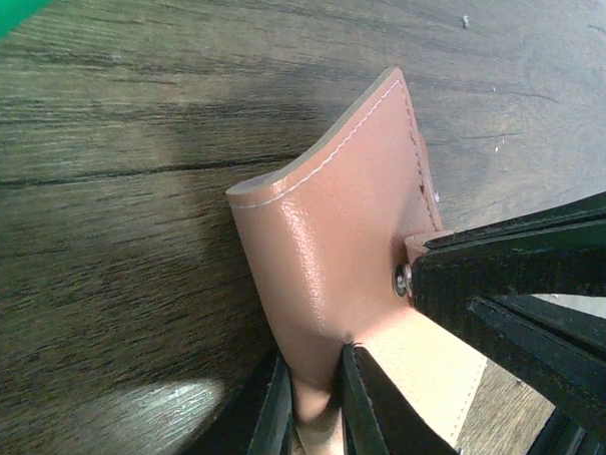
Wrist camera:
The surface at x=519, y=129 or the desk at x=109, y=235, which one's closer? The desk at x=109, y=235.
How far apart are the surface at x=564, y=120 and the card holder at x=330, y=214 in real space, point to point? Around 24.2 centimetres.
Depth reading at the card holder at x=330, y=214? Around 8.4 centimetres.
